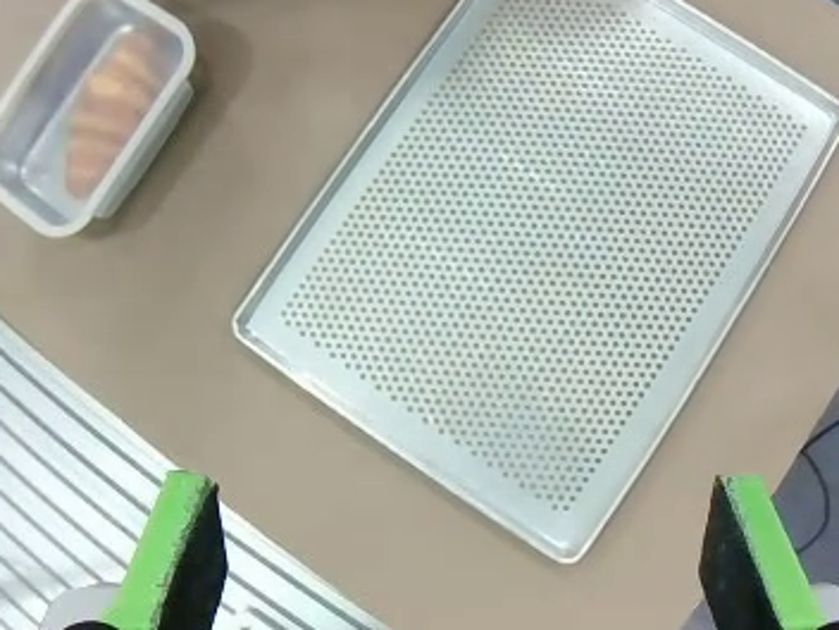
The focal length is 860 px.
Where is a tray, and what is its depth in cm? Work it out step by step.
Pixel: (539, 230)
Opposite edges: (396, 455), (698, 11)
Apparent span = √((698 − 396)² + (455 − 11)²) = 537 px
Actual span ≈ 41.1 cm
Distance = focal length × actual span ÷ apparent span = 860 × 41.1 ÷ 537 = 65.8 cm
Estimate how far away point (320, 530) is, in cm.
60.6
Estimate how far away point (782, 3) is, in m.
0.656
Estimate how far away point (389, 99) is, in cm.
64.8
